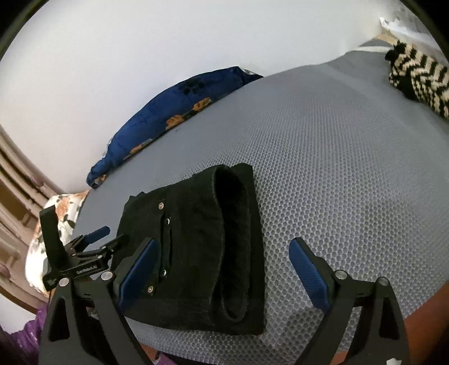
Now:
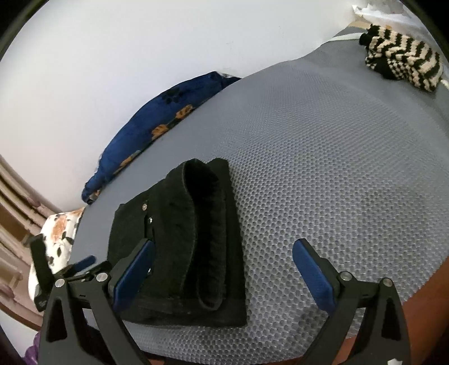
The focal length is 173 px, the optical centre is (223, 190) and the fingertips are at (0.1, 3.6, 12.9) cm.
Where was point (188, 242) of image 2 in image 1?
[214, 253]
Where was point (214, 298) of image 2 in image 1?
[238, 310]
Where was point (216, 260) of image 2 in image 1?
[241, 271]
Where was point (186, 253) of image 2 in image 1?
[212, 264]
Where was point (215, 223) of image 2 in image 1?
[240, 232]
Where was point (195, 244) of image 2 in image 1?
[222, 256]
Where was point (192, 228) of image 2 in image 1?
[220, 239]
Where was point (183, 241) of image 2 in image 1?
[208, 250]
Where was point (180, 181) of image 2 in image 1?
[210, 189]
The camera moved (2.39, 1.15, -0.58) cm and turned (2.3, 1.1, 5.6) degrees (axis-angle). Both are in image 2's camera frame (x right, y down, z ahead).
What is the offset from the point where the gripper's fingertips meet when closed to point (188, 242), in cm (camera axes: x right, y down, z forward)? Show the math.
Match in image 1: (214, 253)
Lens distortion: small
Without the rotation = (214, 253) rotated by (-2.3, -1.1, -5.6) degrees = (217, 262)
Disparity in x = 217 - 188 = 29 px
Pixels from centre = 217 - 223 = -6 px
Depth = (focal length × move right - pixels from centre × move ahead) / disparity = (173 × 2.39 - (-6) × (-0.58)) / 29 = (413.47 - 3.48) / 29 = 409.99 / 29 = 14.1 cm
Right of the camera ≈ -3.0 cm
Down from the camera ≈ 4.4 cm
Offset = (right, down, depth) - fingertips = (-3.0, 4.4, 14.1) - (0.1, 3.6, 12.9) = (-3.1, 0.8, 1.2) cm
Between the fingers? maybe
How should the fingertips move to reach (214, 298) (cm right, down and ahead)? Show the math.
Match in image 1: (238, 310)
Lens distortion: too large to triangulate
Depth ≈ 11.6 cm
Right of the camera ≈ -0.7 cm
Down from the camera ≈ 8.5 cm
Offset = (right, down, depth) - fingertips = (-0.7, 8.5, 11.6) - (0.1, 3.6, 12.9) = (-0.8, 4.9, -1.3) cm
Between the fingers? no
